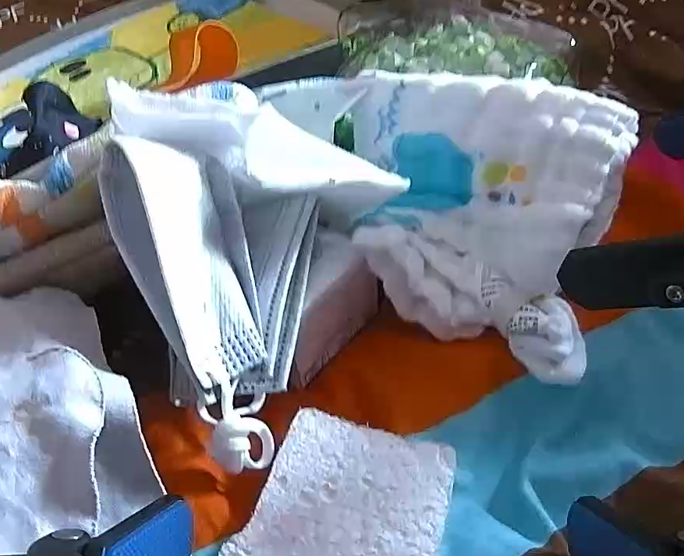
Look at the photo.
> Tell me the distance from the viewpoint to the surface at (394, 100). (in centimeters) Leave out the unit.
24.1
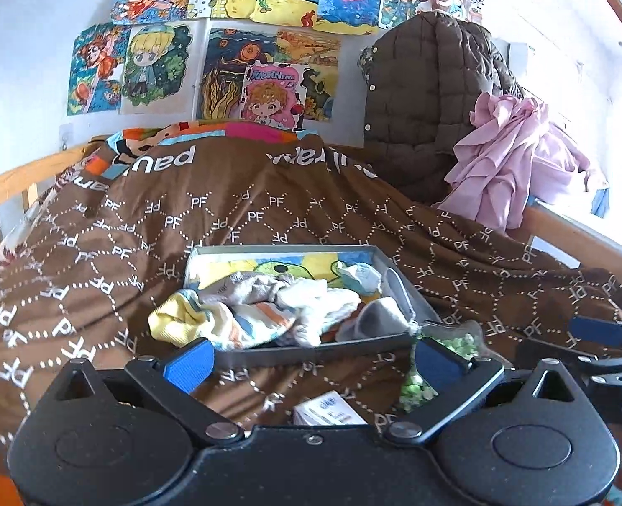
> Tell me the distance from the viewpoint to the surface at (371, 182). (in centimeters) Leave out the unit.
73.0
